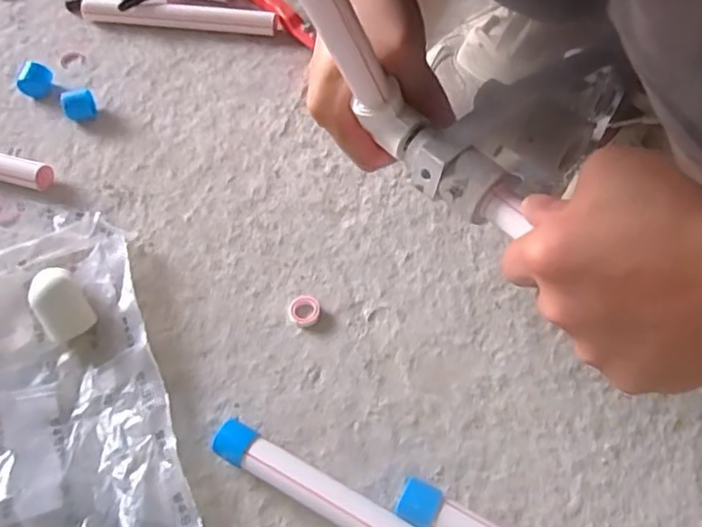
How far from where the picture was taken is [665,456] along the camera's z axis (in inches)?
14.81

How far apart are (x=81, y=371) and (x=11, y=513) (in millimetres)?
89

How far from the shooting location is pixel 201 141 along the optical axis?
51.3cm

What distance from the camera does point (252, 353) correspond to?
41.6 centimetres

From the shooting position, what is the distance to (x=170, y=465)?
37.0cm

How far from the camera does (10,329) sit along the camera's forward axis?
1.385 ft

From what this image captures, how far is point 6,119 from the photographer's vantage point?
0.530m

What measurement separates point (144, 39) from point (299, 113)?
0.174 m

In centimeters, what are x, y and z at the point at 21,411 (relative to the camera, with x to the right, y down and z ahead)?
(-20.3, 9.1, 39.4)

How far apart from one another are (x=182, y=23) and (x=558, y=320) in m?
0.480

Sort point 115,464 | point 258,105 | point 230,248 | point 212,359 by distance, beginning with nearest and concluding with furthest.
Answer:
1. point 115,464
2. point 212,359
3. point 230,248
4. point 258,105

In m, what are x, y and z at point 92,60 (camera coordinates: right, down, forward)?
(-0.230, -0.183, 0.564)

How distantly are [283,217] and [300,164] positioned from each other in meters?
0.053

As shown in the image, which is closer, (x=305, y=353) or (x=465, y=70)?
(x=305, y=353)

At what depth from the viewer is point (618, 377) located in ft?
0.861

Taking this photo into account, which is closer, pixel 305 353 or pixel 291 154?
pixel 305 353

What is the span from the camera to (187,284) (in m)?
0.445

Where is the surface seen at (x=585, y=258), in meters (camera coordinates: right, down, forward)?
(0.096, -0.002, 0.247)

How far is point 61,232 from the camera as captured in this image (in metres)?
0.461

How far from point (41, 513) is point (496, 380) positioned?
0.919 ft

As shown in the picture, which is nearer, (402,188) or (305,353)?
(305,353)

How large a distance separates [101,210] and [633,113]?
15.38 inches

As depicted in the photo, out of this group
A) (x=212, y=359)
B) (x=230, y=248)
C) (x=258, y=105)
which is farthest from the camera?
(x=258, y=105)
